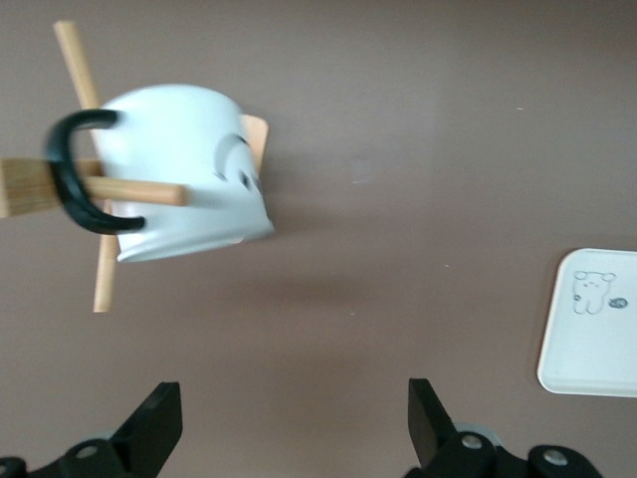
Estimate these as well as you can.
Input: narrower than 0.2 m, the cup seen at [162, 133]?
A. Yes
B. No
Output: A
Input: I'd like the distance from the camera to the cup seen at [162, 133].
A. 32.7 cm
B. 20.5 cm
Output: B
